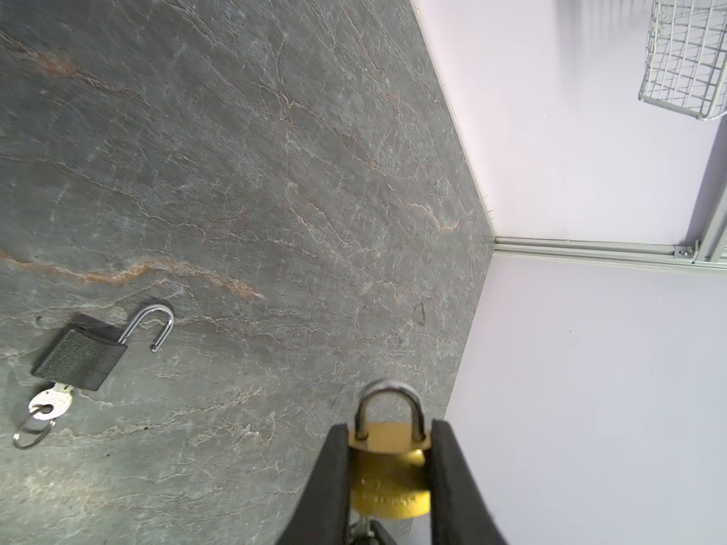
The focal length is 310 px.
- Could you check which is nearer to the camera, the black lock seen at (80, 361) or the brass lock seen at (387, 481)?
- the brass lock
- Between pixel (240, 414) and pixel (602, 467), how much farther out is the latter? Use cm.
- 22.3cm
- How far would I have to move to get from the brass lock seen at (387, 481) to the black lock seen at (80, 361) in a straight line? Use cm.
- 20.8cm
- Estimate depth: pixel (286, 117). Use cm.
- 28.5cm
